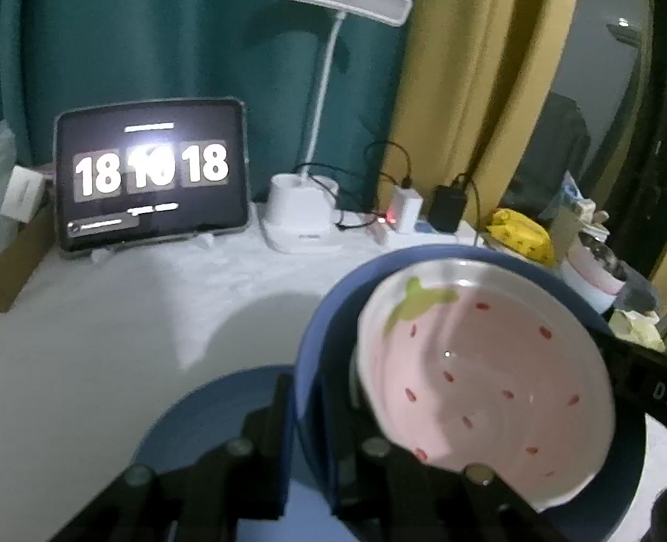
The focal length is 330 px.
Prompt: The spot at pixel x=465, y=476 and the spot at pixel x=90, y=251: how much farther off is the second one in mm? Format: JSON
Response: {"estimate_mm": 245}

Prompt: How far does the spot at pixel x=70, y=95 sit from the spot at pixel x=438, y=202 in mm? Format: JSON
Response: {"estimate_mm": 563}

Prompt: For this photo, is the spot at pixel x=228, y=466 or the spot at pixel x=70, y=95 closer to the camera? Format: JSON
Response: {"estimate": "spot at pixel x=228, y=466"}

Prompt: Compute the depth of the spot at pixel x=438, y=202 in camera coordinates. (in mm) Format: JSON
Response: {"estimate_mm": 485}

